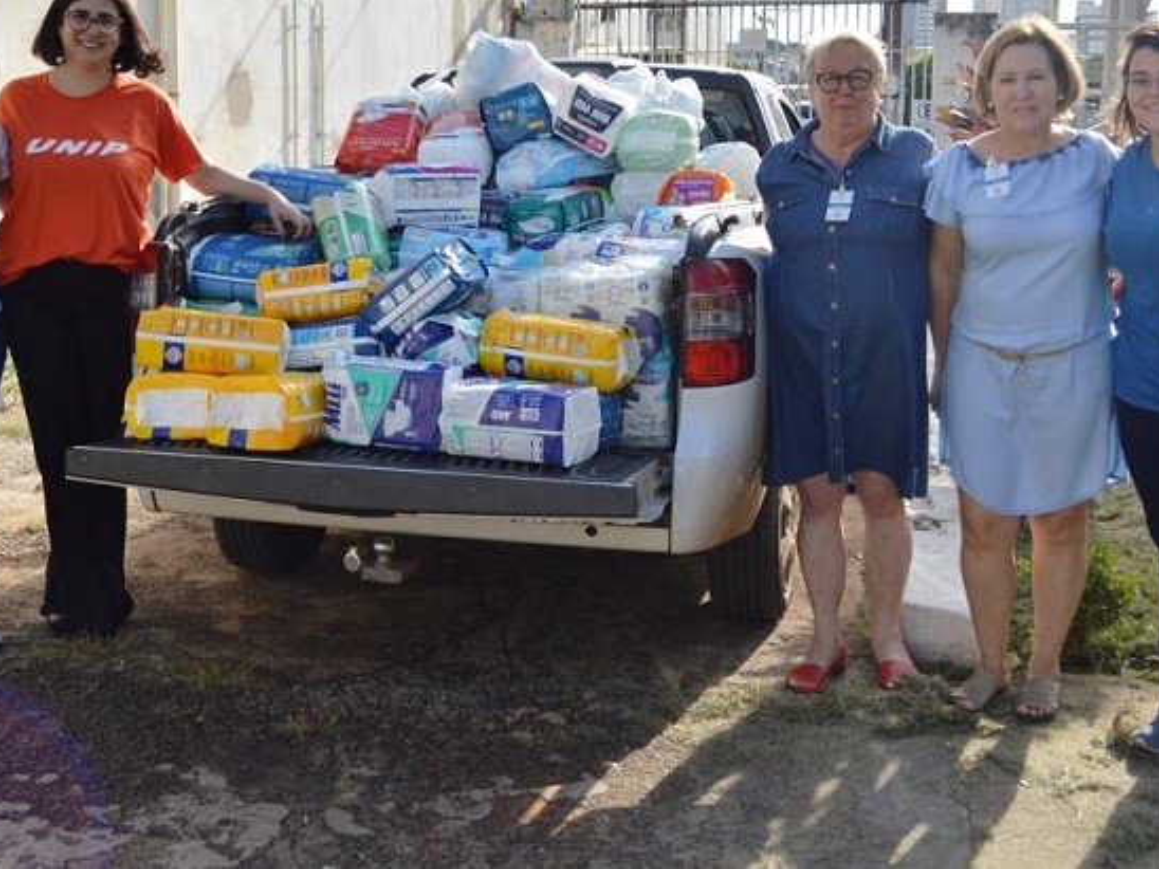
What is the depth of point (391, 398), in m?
4.158
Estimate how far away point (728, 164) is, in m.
5.887
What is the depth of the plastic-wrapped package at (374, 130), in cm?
559.0
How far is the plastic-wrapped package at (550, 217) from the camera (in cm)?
516.4
